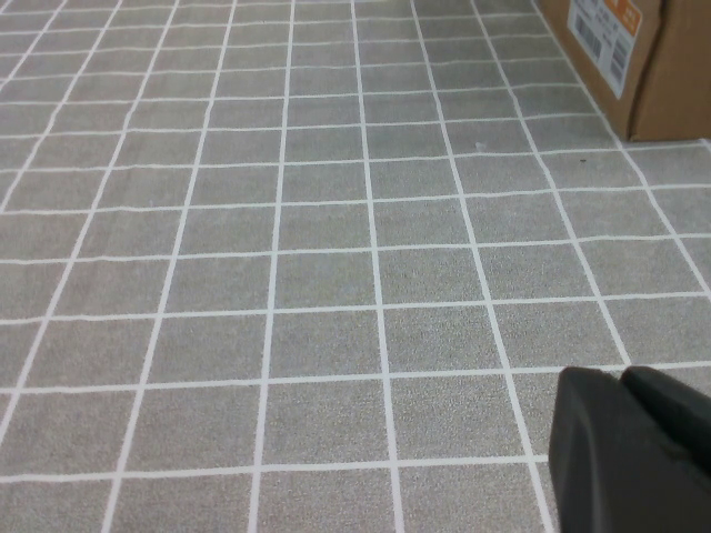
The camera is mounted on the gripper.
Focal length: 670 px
At what distance from the camera does point column 688, row 263 appear?
A. 20.5 centimeters
B. 49.1 centimeters
C. 31.8 centimeters
D. 13.3 centimeters
C
At what distance from the camera does point column 78, row 480 appear?
A. 106.7 centimeters
B. 64.9 centimeters
C. 39.4 centimeters
D. 24.0 centimeters
D
At what distance from the camera does point column 511, row 103 appear?
A. 24.8 centimeters
B. 43.1 centimeters
C. 74.8 centimeters
D. 129.9 centimeters
B
